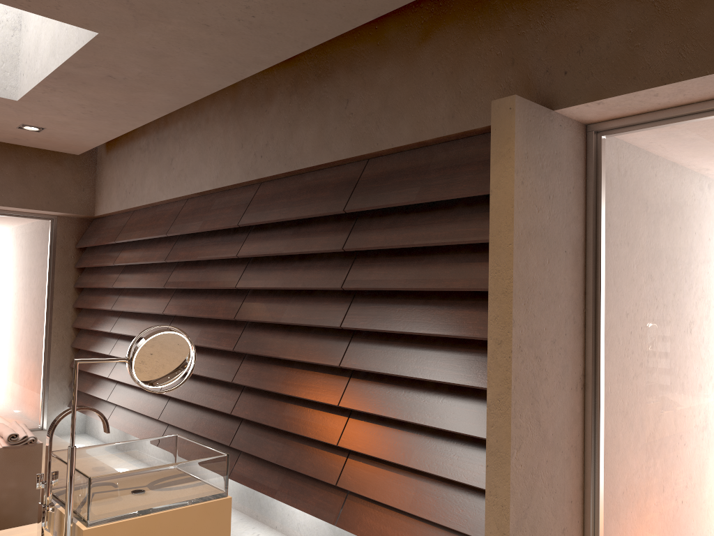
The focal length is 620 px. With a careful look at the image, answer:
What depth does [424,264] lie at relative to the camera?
2.71 metres

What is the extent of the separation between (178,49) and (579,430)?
8.33 feet

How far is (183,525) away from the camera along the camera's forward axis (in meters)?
1.73

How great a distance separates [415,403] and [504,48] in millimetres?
1512

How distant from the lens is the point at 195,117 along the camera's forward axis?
4.42 m

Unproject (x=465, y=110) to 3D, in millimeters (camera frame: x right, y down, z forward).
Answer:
(457, -663, 2607)

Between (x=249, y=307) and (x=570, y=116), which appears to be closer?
(x=570, y=116)

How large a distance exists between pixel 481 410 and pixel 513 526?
0.48 metres

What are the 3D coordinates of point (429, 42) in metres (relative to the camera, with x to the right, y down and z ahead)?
(0.33, -1.01, 2.78)

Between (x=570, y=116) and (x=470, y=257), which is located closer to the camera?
(x=570, y=116)

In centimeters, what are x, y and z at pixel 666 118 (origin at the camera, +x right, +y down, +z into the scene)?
(113, -54, 226)

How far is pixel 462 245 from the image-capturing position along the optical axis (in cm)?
261

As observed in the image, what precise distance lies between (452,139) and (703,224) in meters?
1.06

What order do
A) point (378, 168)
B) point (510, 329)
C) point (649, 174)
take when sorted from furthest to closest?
point (378, 168), point (649, 174), point (510, 329)

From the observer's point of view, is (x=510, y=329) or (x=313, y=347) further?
(x=313, y=347)

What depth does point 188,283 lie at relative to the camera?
4.22 m

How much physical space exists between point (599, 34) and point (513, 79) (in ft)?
1.18

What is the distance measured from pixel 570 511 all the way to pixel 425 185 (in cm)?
142

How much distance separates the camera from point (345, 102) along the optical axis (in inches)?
126

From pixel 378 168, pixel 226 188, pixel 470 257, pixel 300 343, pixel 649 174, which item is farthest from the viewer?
pixel 226 188

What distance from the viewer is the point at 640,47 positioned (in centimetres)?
207

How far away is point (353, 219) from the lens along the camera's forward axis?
10.2 feet

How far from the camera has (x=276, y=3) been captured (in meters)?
2.57
